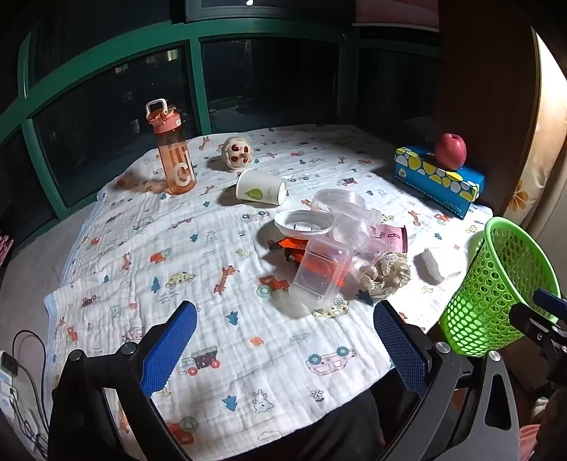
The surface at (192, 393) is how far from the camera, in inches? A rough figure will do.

Somewhere near 7 in.

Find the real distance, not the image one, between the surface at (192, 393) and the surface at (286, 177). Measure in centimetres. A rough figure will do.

The distance is about 48 cm.

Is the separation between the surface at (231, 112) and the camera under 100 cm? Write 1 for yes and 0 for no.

1

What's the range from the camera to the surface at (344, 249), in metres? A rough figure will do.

Maybe 0.26 m.

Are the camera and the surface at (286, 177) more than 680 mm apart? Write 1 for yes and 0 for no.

0

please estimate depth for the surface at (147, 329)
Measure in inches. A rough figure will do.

Its depth is about 9 in.

